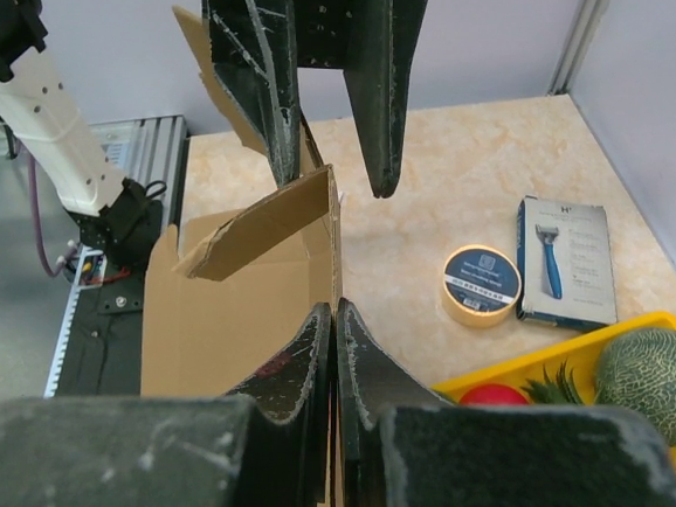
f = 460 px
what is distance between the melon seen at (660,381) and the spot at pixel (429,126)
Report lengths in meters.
~0.537 meters
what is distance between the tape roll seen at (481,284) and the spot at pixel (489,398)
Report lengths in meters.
~0.161 meters
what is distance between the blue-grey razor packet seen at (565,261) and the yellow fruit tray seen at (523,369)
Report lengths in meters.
~0.183 meters
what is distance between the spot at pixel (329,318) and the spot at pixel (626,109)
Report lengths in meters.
~0.778 meters
